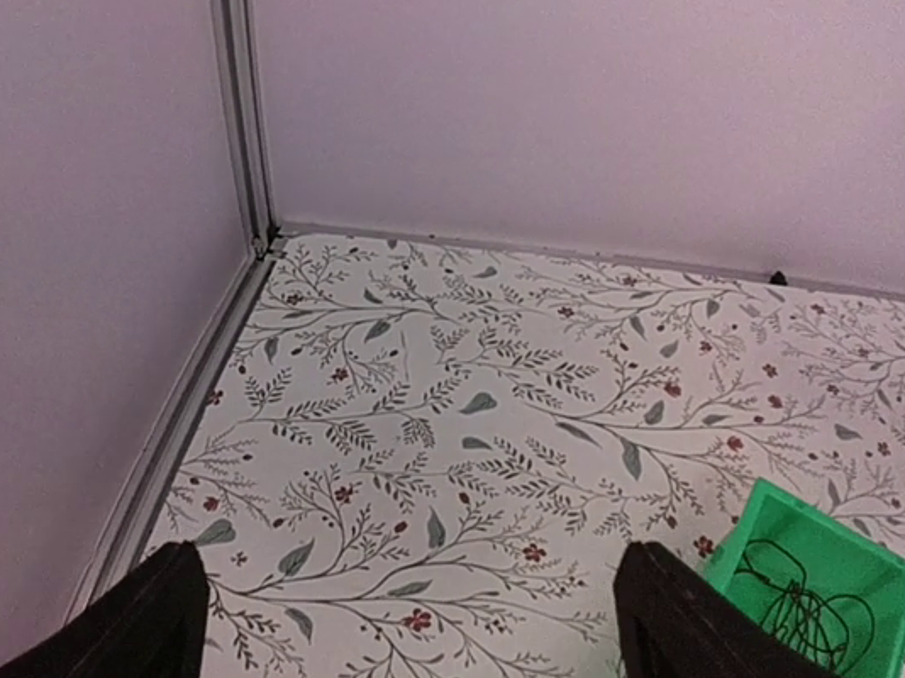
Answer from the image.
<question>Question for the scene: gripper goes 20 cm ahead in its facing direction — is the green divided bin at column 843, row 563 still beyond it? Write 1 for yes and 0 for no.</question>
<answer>0</answer>
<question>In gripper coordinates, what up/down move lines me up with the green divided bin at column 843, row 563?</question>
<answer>down: 19.4 cm</answer>
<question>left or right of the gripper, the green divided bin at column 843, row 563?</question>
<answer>right</answer>
